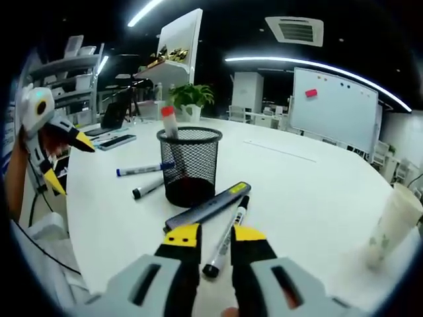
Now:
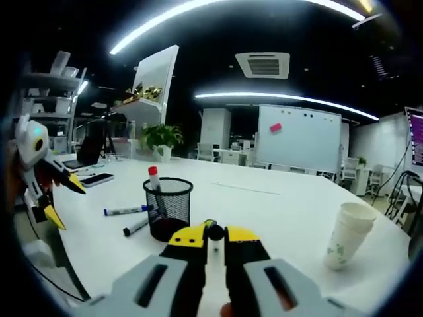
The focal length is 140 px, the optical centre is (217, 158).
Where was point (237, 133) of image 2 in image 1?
[269, 98]
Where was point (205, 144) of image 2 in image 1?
[237, 107]
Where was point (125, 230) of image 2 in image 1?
[135, 191]
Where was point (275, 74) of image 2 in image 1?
[308, 41]
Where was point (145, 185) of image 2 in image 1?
[160, 135]
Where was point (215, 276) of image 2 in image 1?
hidden
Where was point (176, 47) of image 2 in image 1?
[200, 10]
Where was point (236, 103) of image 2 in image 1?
[268, 68]
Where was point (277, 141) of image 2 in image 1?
[312, 108]
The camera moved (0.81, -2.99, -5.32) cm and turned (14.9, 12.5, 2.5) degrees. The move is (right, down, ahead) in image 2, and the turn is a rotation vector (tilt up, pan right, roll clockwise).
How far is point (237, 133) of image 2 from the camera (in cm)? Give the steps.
Match in image 1: (269, 98)
Lens distortion: too large to triangulate
Depth by eye ≈ 611.4 cm
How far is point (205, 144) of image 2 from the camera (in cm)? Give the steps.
Match in image 1: (237, 107)
Lens distortion: small
Without the rotation = (237, 107) rotated by (-14.9, -12.5, -2.5) degrees = (205, 146)
Parallax in y = 146 − 144 = 2 px, too small to triangulate
Depth by eye ≈ 366.2 cm
